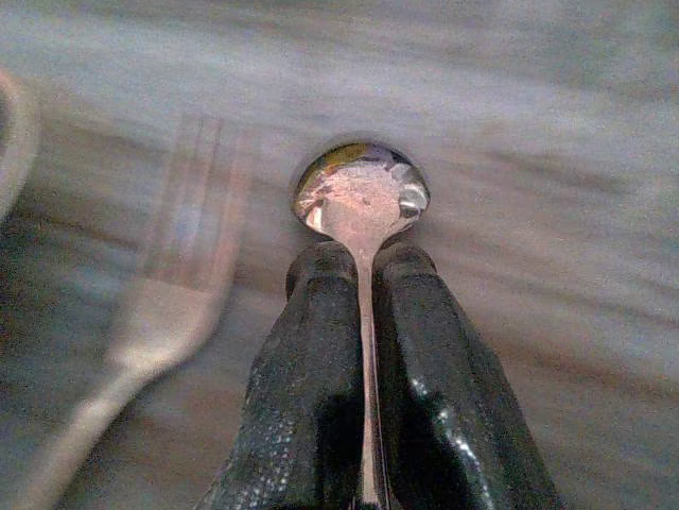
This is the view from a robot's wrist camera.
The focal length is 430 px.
What is the depth value of the spoon at (x=362, y=197), in centimetres?
12.7

What's the z-distance of the spot at (x=145, y=175) from the camera, in centimetres?
14.3

distance from camera to the spot at (x=616, y=394), in centimetres?
9.6

Roughly how far is the spoon at (x=362, y=197) from the spot at (x=419, y=78) in the actual scene, in centimetres?
8.9

